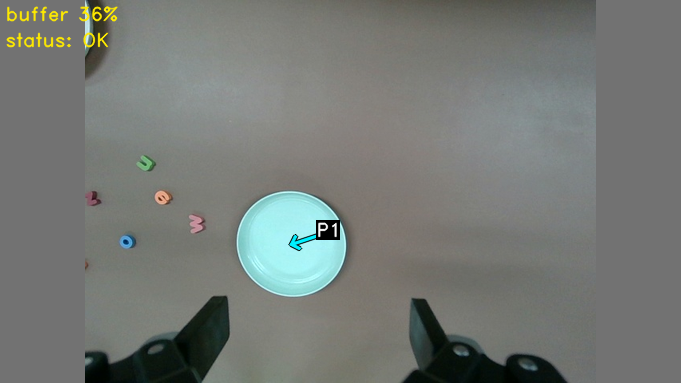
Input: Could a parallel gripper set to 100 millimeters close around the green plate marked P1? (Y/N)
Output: N.
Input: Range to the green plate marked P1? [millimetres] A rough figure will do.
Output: 581 millimeters.
